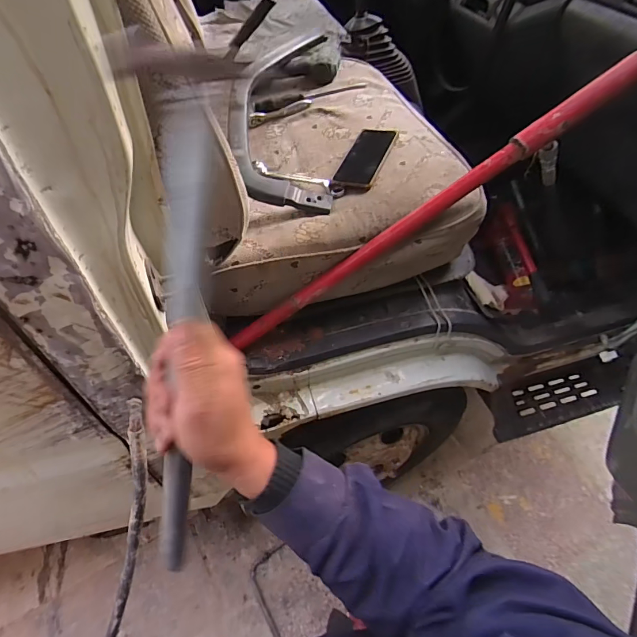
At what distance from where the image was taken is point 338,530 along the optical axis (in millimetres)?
354

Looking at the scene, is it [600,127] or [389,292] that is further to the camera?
[600,127]

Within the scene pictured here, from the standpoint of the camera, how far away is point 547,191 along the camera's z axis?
30.65 inches

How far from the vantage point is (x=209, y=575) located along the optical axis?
133.5 centimetres

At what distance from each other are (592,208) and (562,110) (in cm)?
57.3

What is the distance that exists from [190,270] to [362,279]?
489 mm

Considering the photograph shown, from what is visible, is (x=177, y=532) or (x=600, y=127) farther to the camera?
(x=600, y=127)

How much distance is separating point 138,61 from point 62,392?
0.375 m

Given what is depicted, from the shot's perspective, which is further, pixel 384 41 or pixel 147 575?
pixel 147 575

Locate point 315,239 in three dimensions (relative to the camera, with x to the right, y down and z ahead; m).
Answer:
(-0.012, -0.130, 0.679)

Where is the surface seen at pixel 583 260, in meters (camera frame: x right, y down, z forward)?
(0.699, -0.155, 1.216)

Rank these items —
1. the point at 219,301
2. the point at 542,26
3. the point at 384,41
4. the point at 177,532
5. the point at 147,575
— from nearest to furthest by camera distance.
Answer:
the point at 177,532 → the point at 219,301 → the point at 542,26 → the point at 384,41 → the point at 147,575

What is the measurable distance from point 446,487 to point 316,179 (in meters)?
1.183

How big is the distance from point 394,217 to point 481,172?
0.466 ft

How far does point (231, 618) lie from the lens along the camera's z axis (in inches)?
50.11

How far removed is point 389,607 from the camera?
345mm

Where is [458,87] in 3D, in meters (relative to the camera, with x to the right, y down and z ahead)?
(0.385, -0.656, 1.234)

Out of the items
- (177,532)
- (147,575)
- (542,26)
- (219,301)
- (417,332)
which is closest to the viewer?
(177,532)

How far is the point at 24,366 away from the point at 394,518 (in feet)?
1.314

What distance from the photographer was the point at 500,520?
1488 millimetres

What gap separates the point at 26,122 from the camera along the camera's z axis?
0.282 meters

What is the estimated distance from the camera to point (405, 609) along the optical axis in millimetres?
342

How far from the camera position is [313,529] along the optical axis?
13.68 inches
